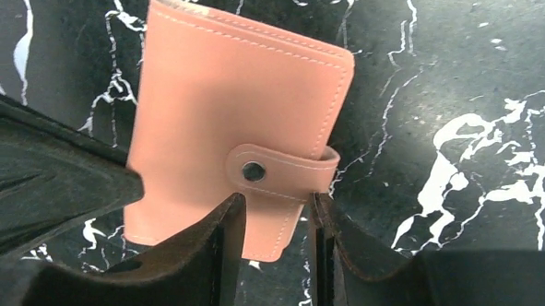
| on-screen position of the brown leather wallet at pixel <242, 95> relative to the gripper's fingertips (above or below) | above |
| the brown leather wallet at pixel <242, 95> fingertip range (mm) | 45 |
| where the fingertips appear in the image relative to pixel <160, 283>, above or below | above |
